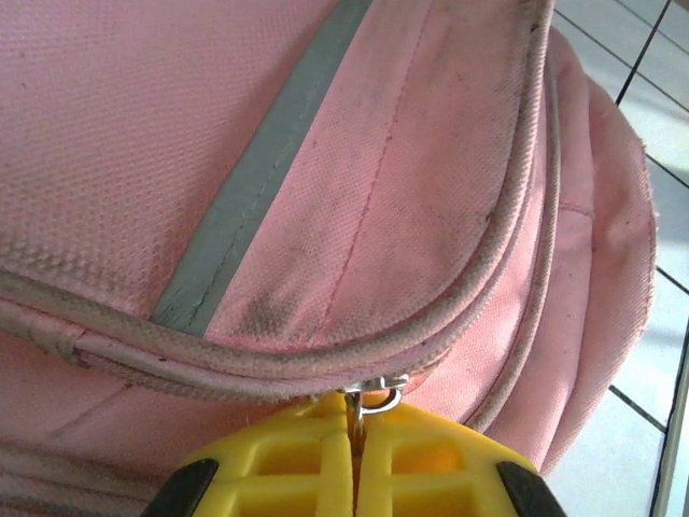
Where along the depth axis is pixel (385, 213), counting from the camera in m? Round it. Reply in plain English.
The camera is 0.09 meters from pixel (385, 213).
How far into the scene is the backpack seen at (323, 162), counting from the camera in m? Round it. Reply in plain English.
Its depth is about 0.10 meters.
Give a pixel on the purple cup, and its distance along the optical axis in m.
I can't see the purple cup here.
